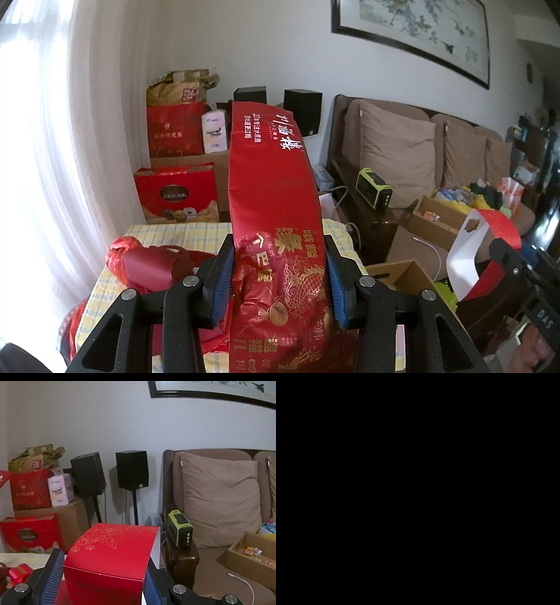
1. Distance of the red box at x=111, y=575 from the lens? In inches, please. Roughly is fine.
4
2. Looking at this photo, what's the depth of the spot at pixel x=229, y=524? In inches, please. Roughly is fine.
36
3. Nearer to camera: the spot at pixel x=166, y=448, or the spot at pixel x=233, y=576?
spot at pixel x=233, y=576
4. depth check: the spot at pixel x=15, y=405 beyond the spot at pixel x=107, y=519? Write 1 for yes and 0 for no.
0
